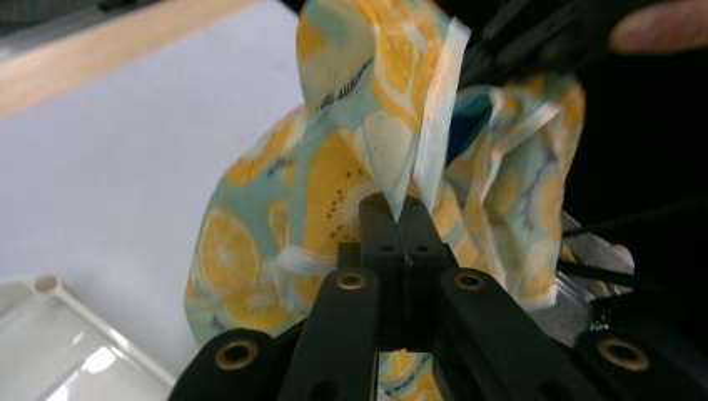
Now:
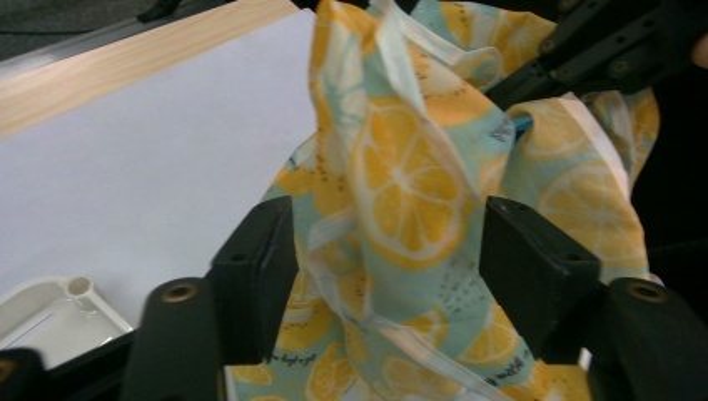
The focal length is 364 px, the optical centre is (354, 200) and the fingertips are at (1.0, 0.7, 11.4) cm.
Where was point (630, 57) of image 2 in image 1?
[558, 42]
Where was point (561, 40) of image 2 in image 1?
[502, 23]
